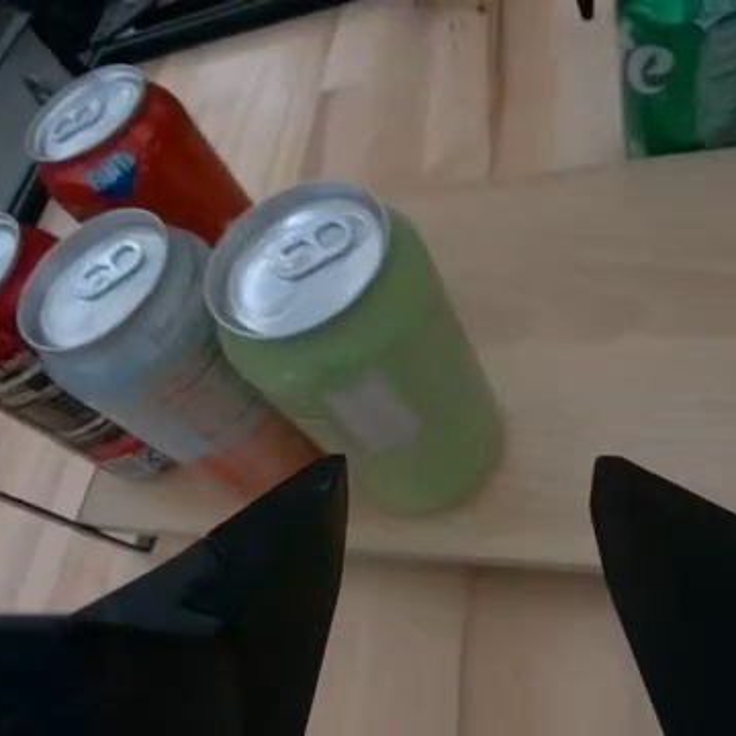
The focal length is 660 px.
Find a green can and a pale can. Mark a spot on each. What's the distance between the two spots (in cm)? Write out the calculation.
Green can: at (344, 340), depth ≈ 16.7 cm
Pale can: at (113, 317), depth ≈ 18.4 cm
Gap across the image ≈ 6.7 cm
Depth gap = 18.4 - 16.7 = 1.7 cm
Distance = √(gap across the image² + depth gap²) = √(6.7² + 1.7²) = 6.9 cm
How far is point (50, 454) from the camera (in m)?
0.398
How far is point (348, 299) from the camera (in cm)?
16.2
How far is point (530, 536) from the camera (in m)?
0.238
